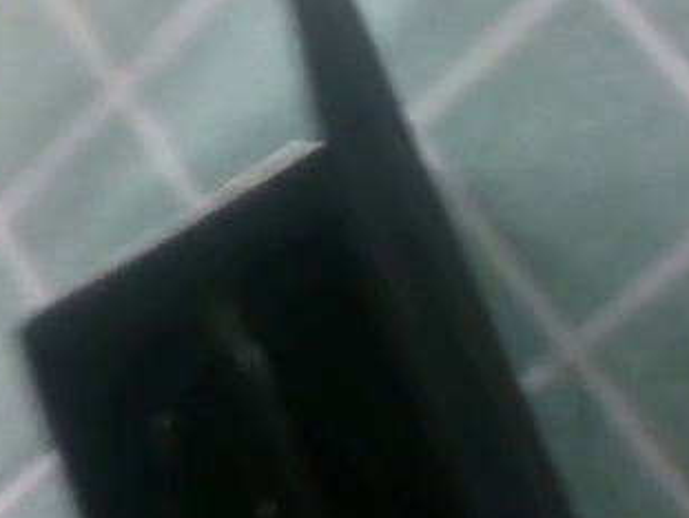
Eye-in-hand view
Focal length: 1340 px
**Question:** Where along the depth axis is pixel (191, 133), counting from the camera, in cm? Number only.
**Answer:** 27.3

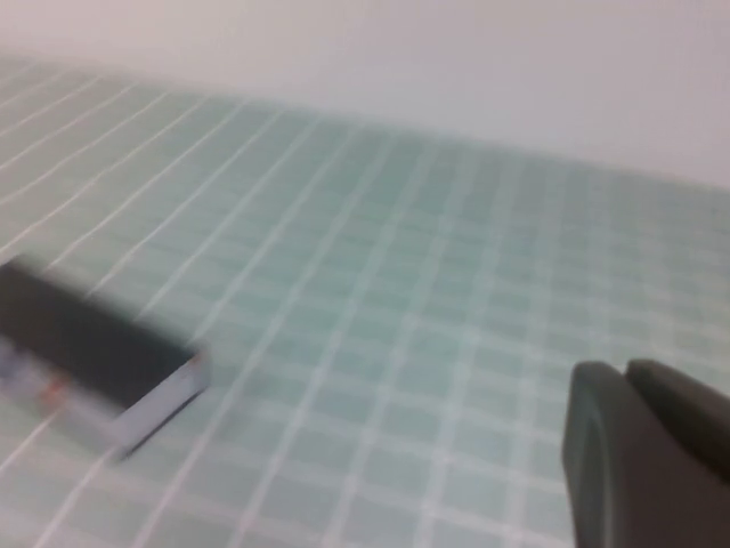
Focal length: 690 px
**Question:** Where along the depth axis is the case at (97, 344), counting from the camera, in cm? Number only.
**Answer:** 43.6

